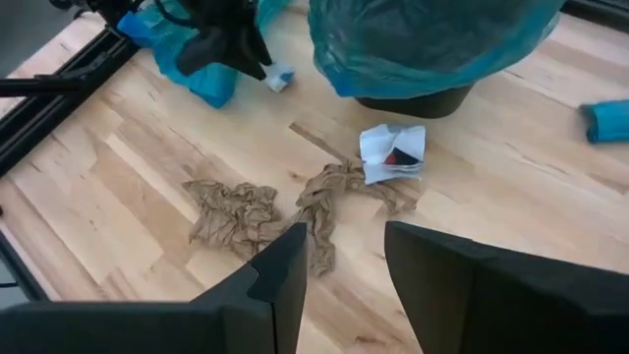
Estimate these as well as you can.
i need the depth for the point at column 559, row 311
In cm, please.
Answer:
The range from the camera to the point at column 559, row 311 is 4.0 cm.
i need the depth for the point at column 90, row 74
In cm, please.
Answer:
The range from the camera to the point at column 90, row 74 is 51.4 cm.
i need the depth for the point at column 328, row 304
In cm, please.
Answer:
The range from the camera to the point at column 328, row 304 is 34.6 cm.
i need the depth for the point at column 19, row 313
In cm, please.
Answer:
The range from the camera to the point at column 19, row 313 is 3.4 cm.
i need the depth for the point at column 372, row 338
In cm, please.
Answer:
The range from the camera to the point at column 372, row 338 is 32.7 cm.
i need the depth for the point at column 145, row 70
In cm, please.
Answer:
The range from the camera to the point at column 145, row 70 is 52.9 cm.
